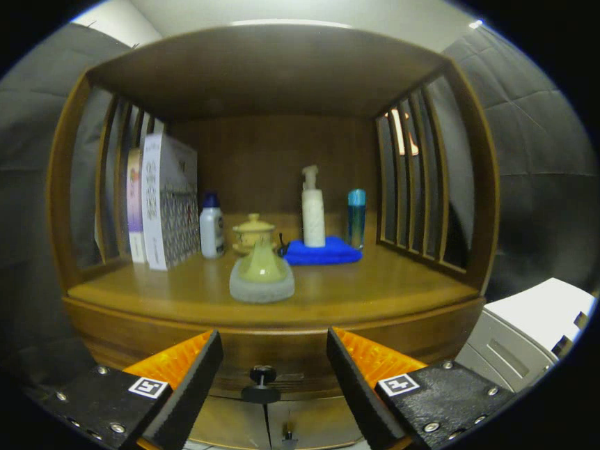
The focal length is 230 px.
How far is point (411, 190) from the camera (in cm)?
35.1
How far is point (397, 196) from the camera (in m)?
0.406
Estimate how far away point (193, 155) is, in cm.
43.5
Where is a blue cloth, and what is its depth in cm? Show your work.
Position in the image: (335, 253)
Edges: (287, 251), (355, 249)
Apparent size = sqrt((355 - 287)^2 + (251 - 249)^2) = 68 px
True size: about 11.6 cm
Depth = focal length * true size / apparent size = 230 * 11.6 / 68 = 39.2 cm
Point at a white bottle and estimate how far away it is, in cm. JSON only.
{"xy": [313, 205], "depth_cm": 43.2}
